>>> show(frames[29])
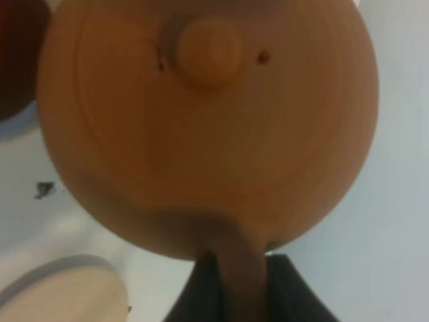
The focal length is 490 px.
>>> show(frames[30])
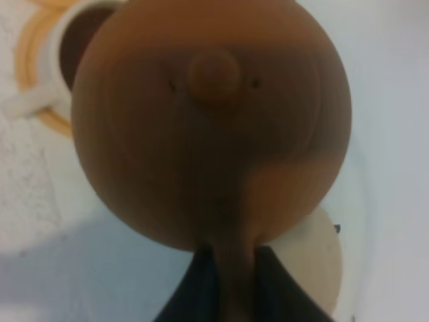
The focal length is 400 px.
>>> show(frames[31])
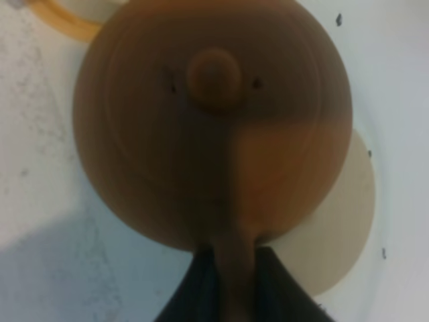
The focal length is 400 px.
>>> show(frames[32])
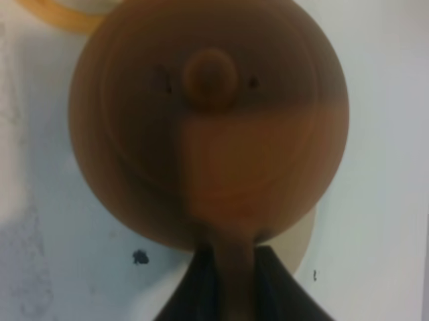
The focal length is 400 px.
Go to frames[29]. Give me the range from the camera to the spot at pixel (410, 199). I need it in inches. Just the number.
18.2
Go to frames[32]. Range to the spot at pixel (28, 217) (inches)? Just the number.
6.7
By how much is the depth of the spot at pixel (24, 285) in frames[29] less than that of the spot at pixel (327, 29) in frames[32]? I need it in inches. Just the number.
2.2
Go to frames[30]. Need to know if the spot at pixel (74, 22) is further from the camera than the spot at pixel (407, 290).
no
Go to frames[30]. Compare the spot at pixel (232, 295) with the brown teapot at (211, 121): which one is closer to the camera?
spot at pixel (232, 295)
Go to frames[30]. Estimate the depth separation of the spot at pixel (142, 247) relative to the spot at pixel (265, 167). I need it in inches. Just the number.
3.7
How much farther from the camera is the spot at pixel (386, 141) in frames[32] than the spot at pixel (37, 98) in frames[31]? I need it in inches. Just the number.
8.1
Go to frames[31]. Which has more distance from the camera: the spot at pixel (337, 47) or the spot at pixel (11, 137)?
spot at pixel (337, 47)
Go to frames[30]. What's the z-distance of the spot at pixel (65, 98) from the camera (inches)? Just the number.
6.4
